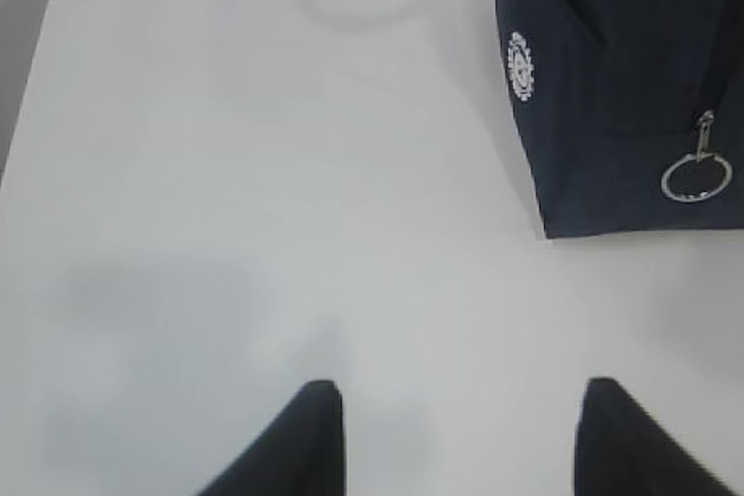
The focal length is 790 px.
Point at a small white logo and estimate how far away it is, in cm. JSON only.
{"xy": [520, 62], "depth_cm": 40.0}
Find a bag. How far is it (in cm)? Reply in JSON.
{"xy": [678, 0], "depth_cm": 29.5}
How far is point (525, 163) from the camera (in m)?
0.445
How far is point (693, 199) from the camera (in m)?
0.369
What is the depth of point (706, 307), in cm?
38.0
